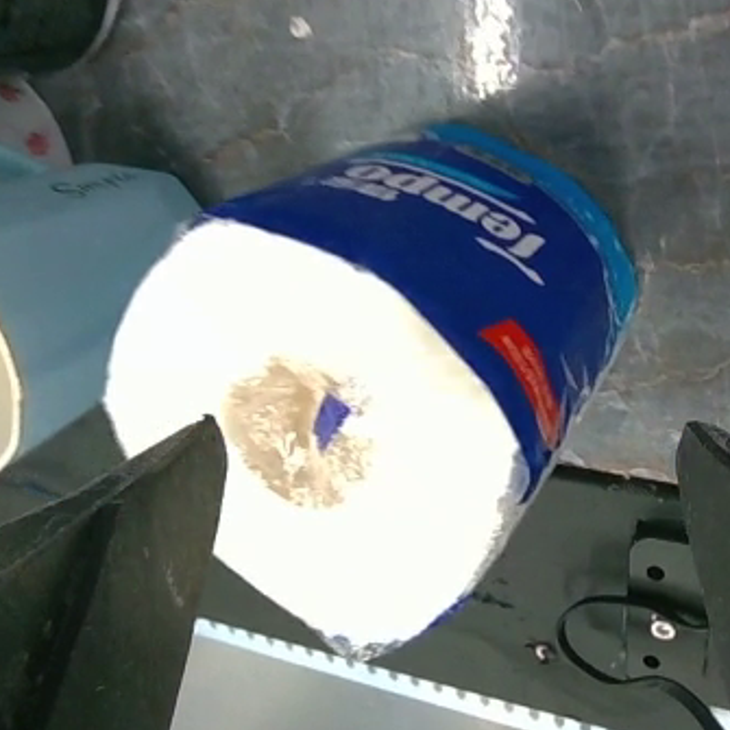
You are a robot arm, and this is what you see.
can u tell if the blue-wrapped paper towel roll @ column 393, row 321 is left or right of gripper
left
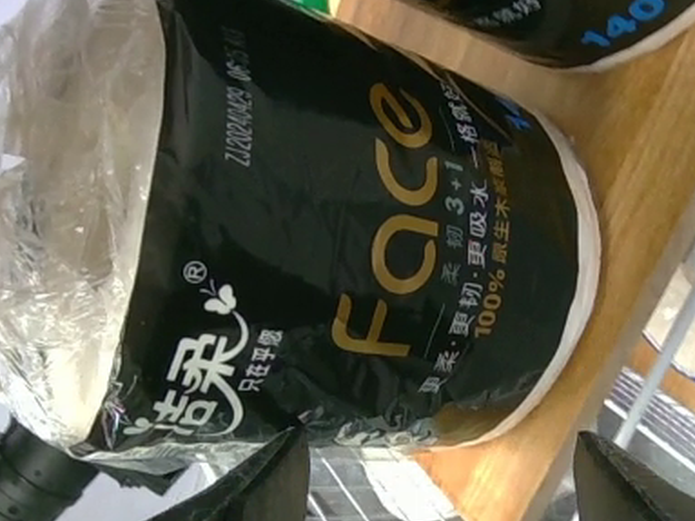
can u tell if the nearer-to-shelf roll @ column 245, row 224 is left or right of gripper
left
